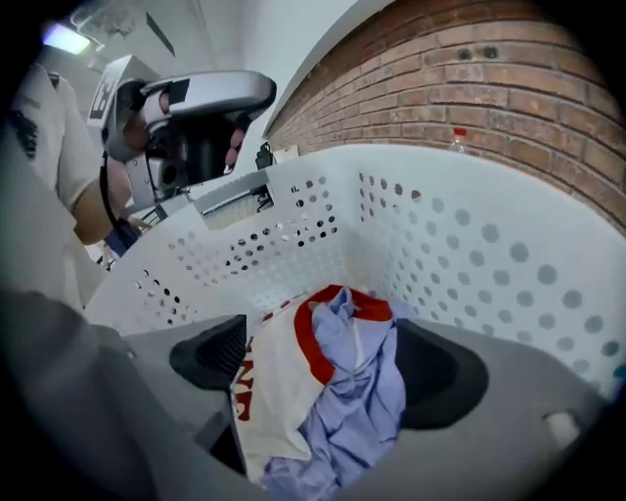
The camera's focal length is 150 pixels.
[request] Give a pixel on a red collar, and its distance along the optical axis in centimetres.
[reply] <311, 347>, 13.6cm
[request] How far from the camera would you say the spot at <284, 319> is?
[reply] 18.1cm
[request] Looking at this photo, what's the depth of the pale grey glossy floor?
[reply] not in the image
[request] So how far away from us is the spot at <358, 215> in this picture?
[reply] 16.3cm
